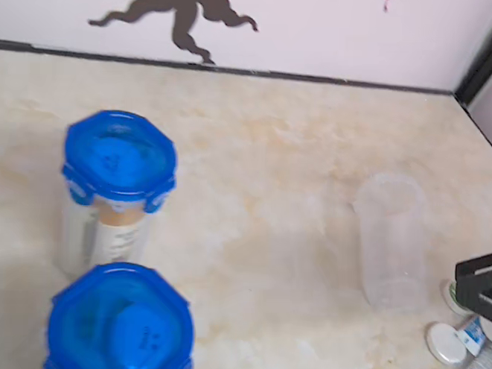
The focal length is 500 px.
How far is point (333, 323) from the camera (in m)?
0.534
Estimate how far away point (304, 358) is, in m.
0.496
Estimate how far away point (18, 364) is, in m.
0.403
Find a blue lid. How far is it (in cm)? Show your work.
Position in the image: (120, 321)
Edge pixels: (48, 336), (193, 336)
Span in the image = 193 - 48 = 145 px
Real span ≈ 8.4 cm
Depth = focal length × real span / span in the image = 500 × 8.4 / 145 = 29.0 cm
